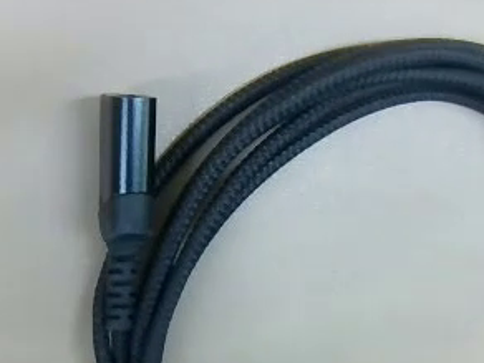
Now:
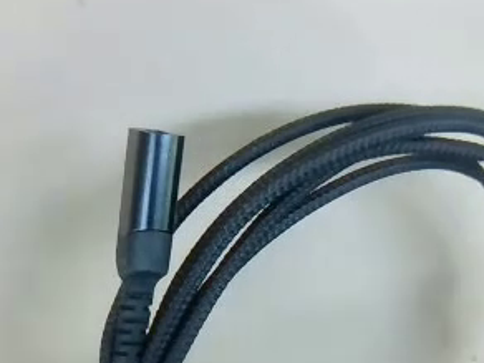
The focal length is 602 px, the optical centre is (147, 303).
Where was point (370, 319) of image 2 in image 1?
[405, 313]
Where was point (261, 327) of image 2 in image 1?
[261, 332]
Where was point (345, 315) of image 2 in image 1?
[373, 311]
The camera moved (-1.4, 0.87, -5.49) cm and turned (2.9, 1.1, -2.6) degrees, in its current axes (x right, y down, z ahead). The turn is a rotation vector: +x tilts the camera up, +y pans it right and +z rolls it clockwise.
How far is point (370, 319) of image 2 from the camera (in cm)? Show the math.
In image 1: (405, 313)
Lens distortion: too large to triangulate
Depth by eye ≈ 21.8 cm
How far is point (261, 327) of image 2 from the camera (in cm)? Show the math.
In image 1: (261, 332)
Lens distortion: small
Without the rotation = (261, 332) rotated by (-2.9, -1.1, 2.6) degrees = (247, 367)
Disparity in y = 367 - 327 = 40 px
Pixels from centre = 367 - 303 = 64 px
Depth = (focal length × move down - pixels from centre × move ahead) / disparity = (602 × 0.87 - 64 × (-5.49)) / 40 = (523.74 - (-351.36)) / 40 = 875.1 / 40 = 21.9 cm
